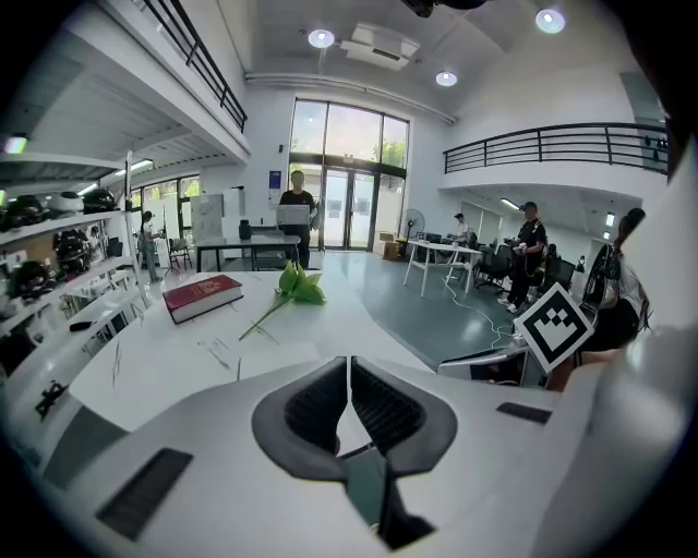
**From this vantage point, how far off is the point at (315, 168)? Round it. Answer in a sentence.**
The camera sees the point at (315, 168) at a depth of 4.1 metres.

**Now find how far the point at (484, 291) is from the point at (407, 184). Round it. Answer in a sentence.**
The distance separating the point at (407, 184) and the point at (484, 291) is roughly 3.7 metres.

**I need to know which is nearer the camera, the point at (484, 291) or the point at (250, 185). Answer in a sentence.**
The point at (484, 291) and the point at (250, 185) differ in depth, and the closer of them is the point at (484, 291).

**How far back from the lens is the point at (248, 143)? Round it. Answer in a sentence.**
In camera coordinates, the point at (248, 143) has a depth of 2.9 metres.

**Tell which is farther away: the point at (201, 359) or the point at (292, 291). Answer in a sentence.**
Of the pair the point at (201, 359) and the point at (292, 291), the one farther out is the point at (292, 291).

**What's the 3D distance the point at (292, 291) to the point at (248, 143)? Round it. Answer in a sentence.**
Going straight from the point at (292, 291) to the point at (248, 143) covers 4.5 metres.

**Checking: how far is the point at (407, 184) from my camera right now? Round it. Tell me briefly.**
The point at (407, 184) is at a depth of 4.6 metres.

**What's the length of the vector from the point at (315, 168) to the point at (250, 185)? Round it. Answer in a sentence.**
The real-world distance between the point at (315, 168) and the point at (250, 185) is approximately 1.8 metres.

